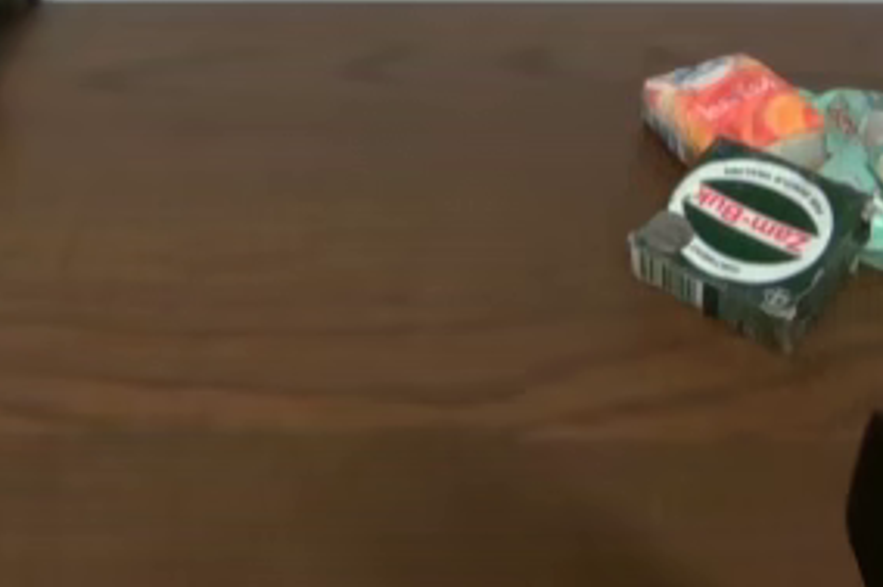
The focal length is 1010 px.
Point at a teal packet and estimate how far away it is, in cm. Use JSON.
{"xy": [869, 116], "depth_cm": 42.7}
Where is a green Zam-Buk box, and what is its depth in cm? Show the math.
Position in the image: (750, 246)
Opposite edges: (673, 198), (842, 283)
Size in the image = sqrt((842 - 673)**2 + (283 - 198)**2) = 189 px
True size ~ 6.5 cm
Distance = focal length * true size / size in the image = 1010 * 6.5 / 189 = 34.7 cm
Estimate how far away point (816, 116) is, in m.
0.416
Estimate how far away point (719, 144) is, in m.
0.394
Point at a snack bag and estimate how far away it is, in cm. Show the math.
Position in the image: (716, 97)
Opposite edges: (644, 105), (814, 113)
Size in the image = sqrt((814 - 644)**2 + (113 - 105)**2) = 170 px
True size ~ 7.2 cm
Distance = focal length * true size / size in the image = 1010 * 7.2 / 170 = 42.8 cm
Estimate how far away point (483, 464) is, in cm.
30.9
